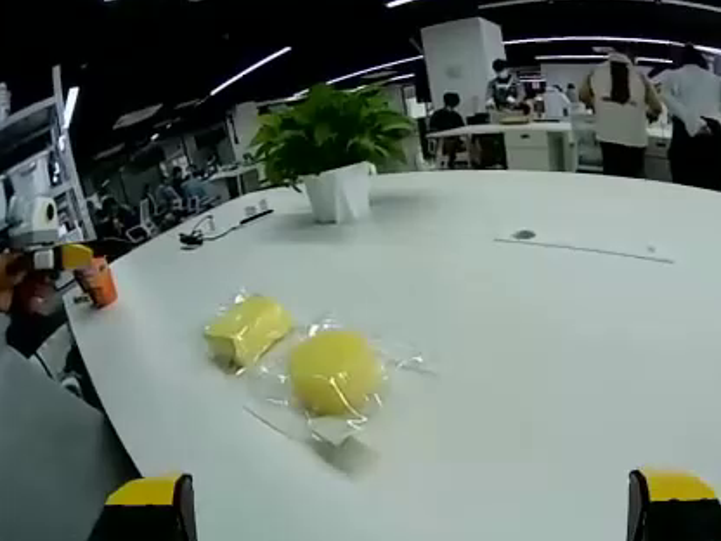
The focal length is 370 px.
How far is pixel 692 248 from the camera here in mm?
409

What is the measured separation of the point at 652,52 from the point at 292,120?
6.77 meters

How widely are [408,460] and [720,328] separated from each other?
1.160 feet

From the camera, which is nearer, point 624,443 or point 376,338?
point 624,443

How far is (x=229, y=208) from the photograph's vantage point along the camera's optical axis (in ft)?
5.35

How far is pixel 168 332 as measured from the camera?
1.766 feet

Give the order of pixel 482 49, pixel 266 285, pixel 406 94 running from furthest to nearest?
1. pixel 406 94
2. pixel 482 49
3. pixel 266 285

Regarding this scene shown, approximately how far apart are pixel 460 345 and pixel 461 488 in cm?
16.1

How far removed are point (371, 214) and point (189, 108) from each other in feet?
21.80

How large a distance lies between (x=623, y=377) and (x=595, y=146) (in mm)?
3076

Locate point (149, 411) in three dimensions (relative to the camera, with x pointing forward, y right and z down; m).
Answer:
(0.349, -0.250, 0.151)

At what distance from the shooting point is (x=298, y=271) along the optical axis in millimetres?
636

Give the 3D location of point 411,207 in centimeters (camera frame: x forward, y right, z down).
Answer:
(88.6, 12.2, -15.7)

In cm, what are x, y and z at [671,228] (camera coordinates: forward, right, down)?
(49.6, 56.7, -10.3)

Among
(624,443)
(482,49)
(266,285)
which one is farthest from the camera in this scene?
(482,49)

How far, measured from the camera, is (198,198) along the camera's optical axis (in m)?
5.79

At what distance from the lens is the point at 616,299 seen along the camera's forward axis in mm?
344

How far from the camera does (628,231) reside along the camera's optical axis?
512 mm

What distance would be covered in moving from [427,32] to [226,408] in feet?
20.14

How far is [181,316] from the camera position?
58.7 cm

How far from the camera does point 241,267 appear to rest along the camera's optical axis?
747mm

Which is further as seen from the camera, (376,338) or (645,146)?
(645,146)

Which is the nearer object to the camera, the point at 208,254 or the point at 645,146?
the point at 208,254
